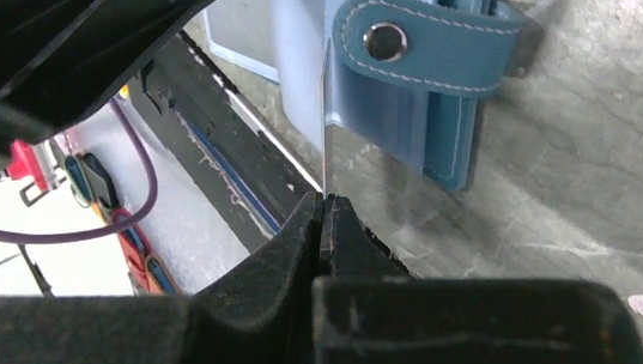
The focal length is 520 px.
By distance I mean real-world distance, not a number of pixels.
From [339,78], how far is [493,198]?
62 millimetres

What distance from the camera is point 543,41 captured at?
122 mm

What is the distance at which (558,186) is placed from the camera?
0.452ft

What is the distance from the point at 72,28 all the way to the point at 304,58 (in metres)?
0.075

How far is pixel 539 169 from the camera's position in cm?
14.0

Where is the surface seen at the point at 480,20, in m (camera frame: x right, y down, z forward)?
(0.037, -0.037, 0.115)

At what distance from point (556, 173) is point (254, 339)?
11.4cm

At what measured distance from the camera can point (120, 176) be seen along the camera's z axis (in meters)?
0.638

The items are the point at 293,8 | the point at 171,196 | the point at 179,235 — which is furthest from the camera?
the point at 179,235

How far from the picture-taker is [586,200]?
0.435ft

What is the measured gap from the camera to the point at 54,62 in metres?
0.140

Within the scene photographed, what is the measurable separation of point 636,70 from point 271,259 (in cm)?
8.7

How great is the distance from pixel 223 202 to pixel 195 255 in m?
0.153

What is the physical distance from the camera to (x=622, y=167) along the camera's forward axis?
4.74 inches

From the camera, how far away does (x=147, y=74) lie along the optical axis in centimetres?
37.7

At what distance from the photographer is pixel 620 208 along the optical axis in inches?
4.95

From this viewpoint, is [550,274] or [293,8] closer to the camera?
[550,274]

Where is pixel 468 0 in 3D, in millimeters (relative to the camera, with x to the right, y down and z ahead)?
(38, -46, 127)

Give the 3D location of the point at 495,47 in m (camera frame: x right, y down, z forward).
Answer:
(0.041, -0.032, 0.118)

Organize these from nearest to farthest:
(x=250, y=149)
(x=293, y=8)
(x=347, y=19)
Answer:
(x=347, y=19) → (x=293, y=8) → (x=250, y=149)

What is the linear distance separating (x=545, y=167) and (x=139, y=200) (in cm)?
53.1

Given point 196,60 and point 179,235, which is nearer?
point 196,60

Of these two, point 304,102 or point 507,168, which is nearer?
point 507,168
